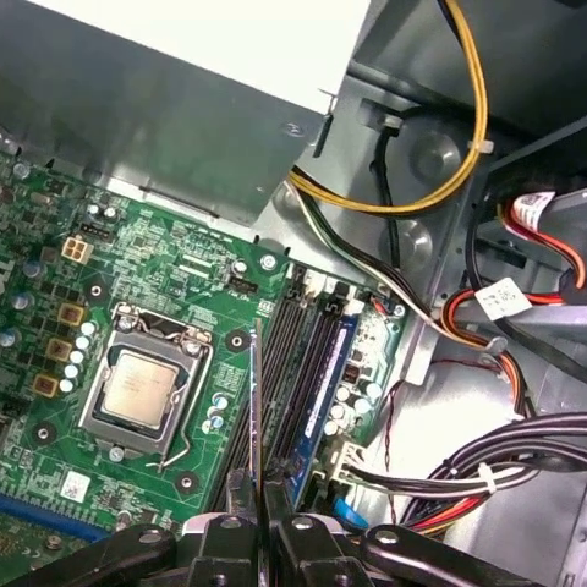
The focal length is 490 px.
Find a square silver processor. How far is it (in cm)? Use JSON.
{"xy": [140, 385], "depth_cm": 23.7}
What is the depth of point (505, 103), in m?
0.24
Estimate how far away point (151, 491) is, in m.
0.24
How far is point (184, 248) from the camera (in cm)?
24.7
